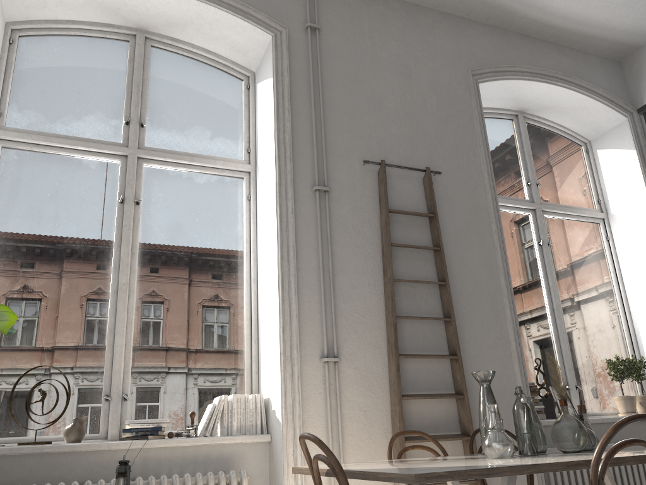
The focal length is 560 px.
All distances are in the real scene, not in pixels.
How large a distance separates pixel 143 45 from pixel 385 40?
1904mm

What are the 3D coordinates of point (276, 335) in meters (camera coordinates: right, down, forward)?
(-0.29, 0.55, 3.47)

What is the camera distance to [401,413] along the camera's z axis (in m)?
3.43

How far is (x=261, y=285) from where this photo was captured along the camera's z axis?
3.87m

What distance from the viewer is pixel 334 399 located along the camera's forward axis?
342 centimetres

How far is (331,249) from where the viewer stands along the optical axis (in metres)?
3.75

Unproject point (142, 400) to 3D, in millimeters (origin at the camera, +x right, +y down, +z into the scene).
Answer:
(-1119, 948, 3476)

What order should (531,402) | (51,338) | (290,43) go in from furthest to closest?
1. (290,43)
2. (51,338)
3. (531,402)

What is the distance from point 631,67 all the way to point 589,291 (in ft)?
7.71

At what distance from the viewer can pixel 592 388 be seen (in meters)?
4.89

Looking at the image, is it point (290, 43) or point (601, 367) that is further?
point (601, 367)

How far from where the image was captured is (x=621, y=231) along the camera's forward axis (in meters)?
5.47

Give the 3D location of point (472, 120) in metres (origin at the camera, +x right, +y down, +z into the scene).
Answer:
(1.25, -1.05, 4.66)

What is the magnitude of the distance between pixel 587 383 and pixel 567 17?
10.8ft

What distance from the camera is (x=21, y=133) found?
3.67 metres

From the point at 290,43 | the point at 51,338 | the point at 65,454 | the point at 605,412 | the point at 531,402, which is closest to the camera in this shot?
the point at 531,402

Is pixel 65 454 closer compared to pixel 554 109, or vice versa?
pixel 65 454

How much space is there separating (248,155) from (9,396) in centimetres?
227

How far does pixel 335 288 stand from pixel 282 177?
2.73ft

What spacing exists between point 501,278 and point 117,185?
286 cm

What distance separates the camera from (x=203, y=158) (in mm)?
4119

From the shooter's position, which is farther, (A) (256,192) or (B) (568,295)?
(B) (568,295)

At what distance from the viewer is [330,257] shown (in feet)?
12.1
